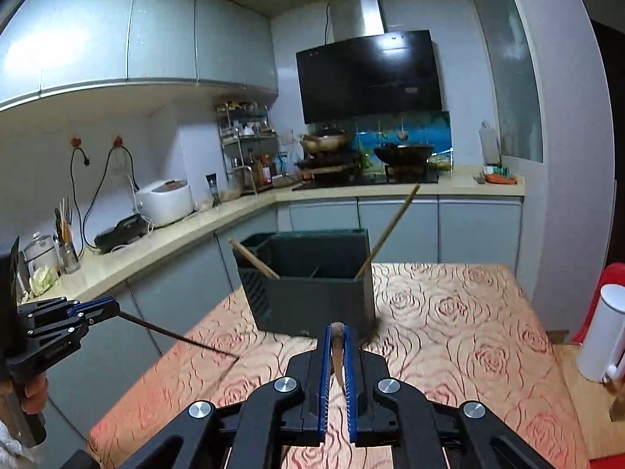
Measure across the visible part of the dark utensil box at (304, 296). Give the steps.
Physical size ≈ 17.1 cm
Edge pixels: (302, 231), (306, 336)
Size in pixels = √((306 - 302)² + (336 - 231)²) = 105 px
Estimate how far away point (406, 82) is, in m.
1.263
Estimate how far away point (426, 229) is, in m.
1.167
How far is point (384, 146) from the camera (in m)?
1.239
